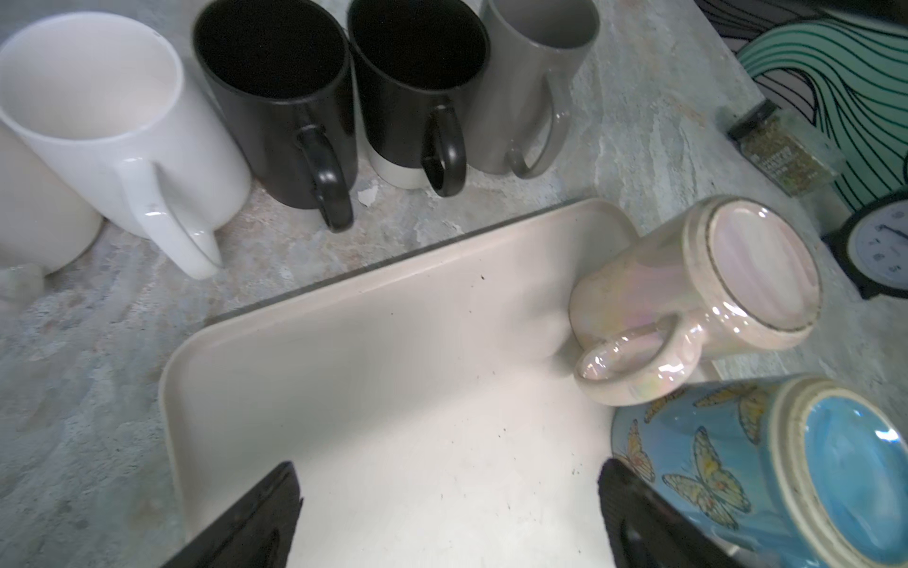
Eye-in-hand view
If this photo were rotated a quarter turn clockwise, which part would the blue butterfly mug at (777, 460) end up in, bottom or top?
bottom
If the picture were rotated 90 degrees to the right, would the blue butterfly mug at (777, 460) sit below or above the black mug at (272, 52)?
below
If they were matching objects, which would take up more pixels in this wrist-camera shot, the black mug at (272, 52) or the blue butterfly mug at (777, 460)?
the blue butterfly mug
For an arm entering from the left edge of the camera's view, which of the tall matte-grey mug at (537, 46) or the black mug at (272, 52) is first in line?
the black mug
A laser rangefinder at the camera fires one pulse that strikes both the blue butterfly mug at (777, 460) and the black mug at (272, 52). Does the reflection off the blue butterfly mug at (777, 460) come back earlier?
yes
Which of the blue butterfly mug at (777, 460) or the tall matte-grey mug at (537, 46) has the larger y coordinate if y increases downward in the image?
the blue butterfly mug
